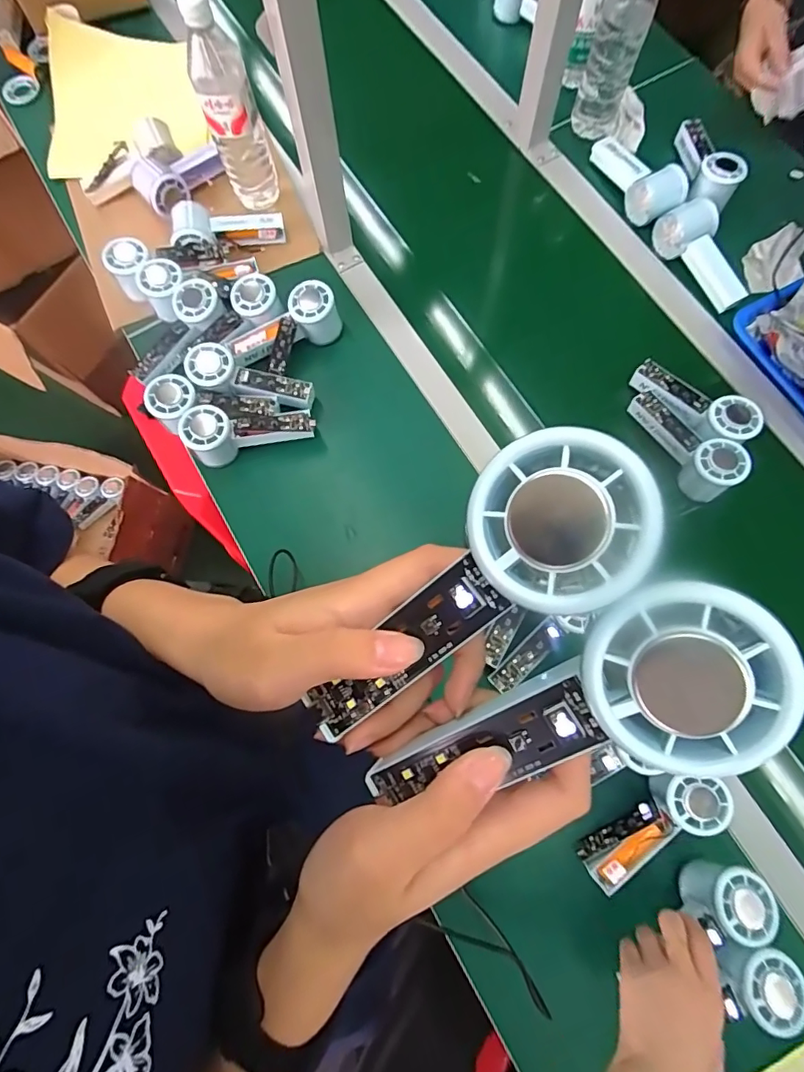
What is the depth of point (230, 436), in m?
0.577
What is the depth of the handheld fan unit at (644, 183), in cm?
69.1
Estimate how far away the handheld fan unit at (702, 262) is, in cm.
65.3
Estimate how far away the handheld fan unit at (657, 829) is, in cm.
48.3
